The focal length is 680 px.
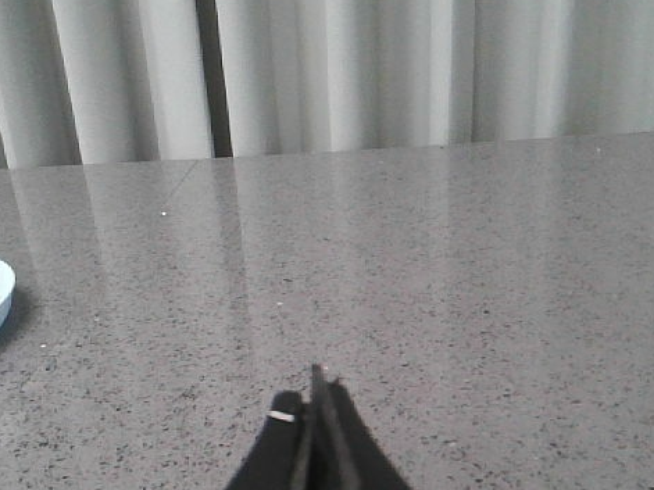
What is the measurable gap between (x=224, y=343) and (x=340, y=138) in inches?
17.43

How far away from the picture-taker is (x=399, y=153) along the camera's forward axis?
0.748 meters

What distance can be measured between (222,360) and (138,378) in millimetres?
42

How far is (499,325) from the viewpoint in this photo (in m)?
0.367

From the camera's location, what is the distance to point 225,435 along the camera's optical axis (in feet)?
0.940

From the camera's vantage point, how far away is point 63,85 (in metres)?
0.779

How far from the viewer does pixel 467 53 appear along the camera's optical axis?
0.738m

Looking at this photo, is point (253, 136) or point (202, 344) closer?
point (202, 344)

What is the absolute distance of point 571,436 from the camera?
0.277 meters

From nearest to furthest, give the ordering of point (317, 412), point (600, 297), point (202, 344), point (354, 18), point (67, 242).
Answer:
point (317, 412)
point (202, 344)
point (600, 297)
point (67, 242)
point (354, 18)

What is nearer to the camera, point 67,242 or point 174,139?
point 67,242

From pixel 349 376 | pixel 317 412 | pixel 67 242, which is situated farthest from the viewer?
pixel 67 242

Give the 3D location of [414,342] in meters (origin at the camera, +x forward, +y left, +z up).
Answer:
(0.353, -0.045, -0.050)

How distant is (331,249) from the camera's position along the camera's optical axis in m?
0.486

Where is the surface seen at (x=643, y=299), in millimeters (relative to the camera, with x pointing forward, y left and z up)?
(389, -175, -30)

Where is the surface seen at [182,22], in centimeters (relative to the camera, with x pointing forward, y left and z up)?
(73.2, 15.5, 23.7)

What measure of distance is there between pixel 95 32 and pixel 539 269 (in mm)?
548

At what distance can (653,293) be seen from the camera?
0.394 metres

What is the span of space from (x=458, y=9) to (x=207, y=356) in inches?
20.05

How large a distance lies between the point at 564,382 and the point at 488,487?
83mm

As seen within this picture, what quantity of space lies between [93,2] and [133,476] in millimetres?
607

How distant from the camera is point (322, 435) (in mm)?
95

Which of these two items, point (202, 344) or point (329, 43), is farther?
point (329, 43)
